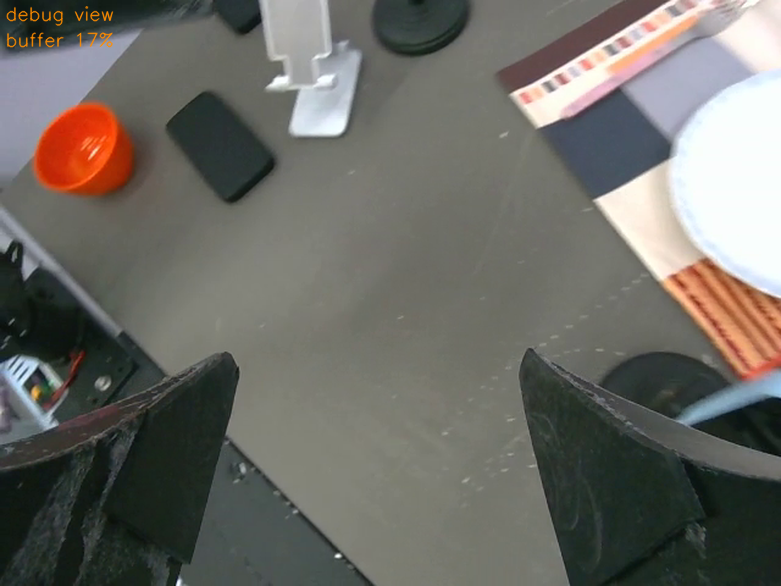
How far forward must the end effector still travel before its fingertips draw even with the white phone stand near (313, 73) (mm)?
396 mm
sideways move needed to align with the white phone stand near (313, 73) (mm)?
left 72 mm
